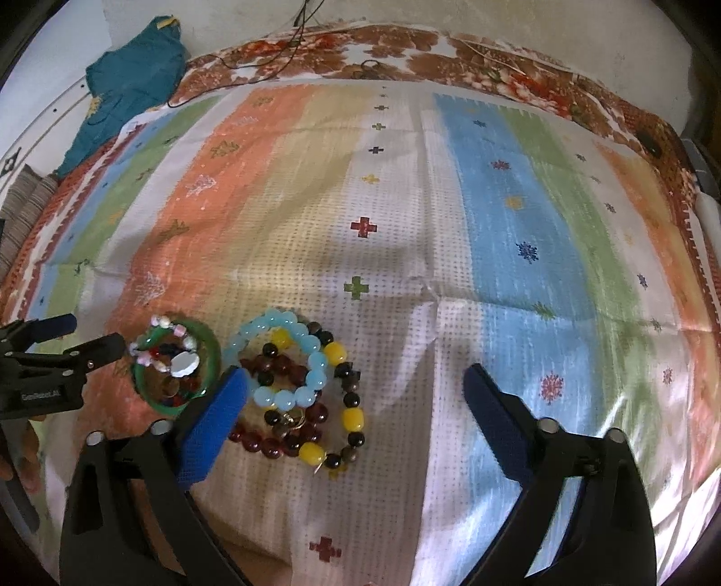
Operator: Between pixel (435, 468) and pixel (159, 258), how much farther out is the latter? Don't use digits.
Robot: eight centimetres
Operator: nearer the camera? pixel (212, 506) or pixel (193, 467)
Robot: pixel (193, 467)
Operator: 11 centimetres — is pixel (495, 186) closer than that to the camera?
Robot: no
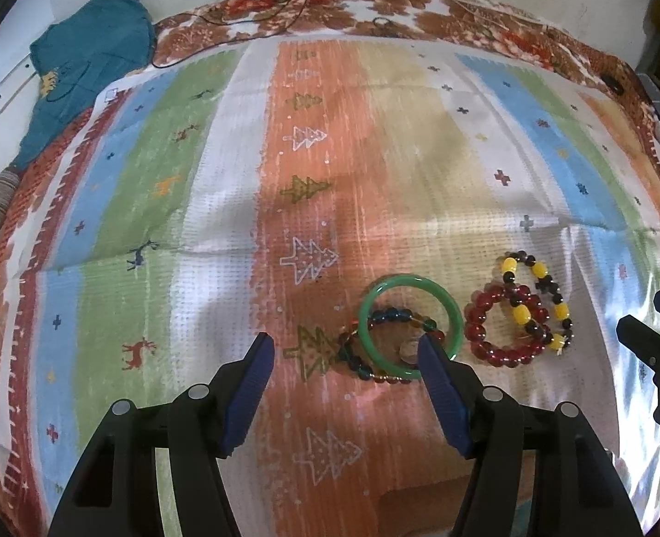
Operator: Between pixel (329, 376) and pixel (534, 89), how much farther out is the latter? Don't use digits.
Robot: seventeen centimetres
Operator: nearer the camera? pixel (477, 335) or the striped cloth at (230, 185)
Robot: pixel (477, 335)
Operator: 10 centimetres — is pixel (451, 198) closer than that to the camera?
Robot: no
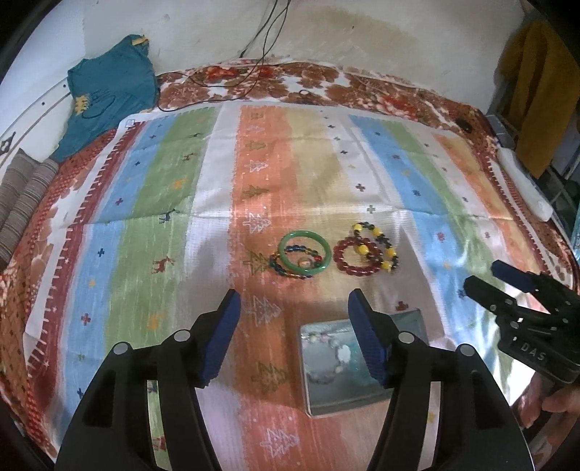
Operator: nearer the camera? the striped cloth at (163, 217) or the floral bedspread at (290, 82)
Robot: the striped cloth
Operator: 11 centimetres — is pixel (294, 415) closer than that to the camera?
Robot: no
